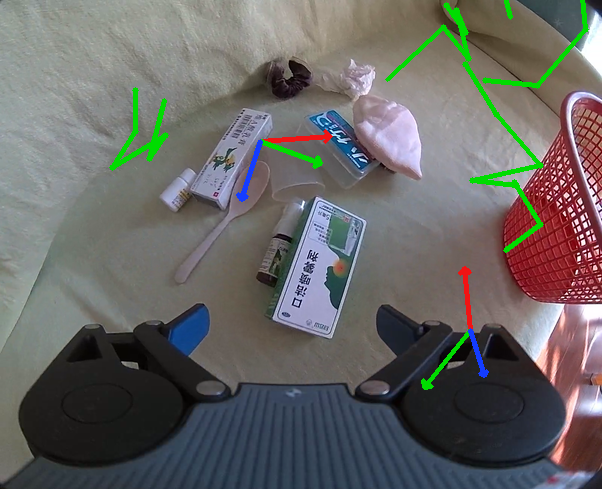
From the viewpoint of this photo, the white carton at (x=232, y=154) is 0.299 m away.
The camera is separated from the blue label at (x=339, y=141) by 0.271 m.
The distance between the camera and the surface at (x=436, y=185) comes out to 0.307 m.
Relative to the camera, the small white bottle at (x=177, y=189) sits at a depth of 0.290 m.
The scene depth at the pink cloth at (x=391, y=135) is 0.273 m.
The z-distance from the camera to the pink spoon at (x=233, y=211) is 0.300 m.
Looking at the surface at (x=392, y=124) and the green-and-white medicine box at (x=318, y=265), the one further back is the surface at (x=392, y=124).
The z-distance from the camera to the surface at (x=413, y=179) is 0.289 m.
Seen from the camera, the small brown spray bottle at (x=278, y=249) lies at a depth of 0.261 m.
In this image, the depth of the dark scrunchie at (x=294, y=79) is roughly 0.343 m.
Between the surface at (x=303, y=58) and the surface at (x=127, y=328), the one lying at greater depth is the surface at (x=303, y=58).
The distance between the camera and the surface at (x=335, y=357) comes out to 0.249 m.
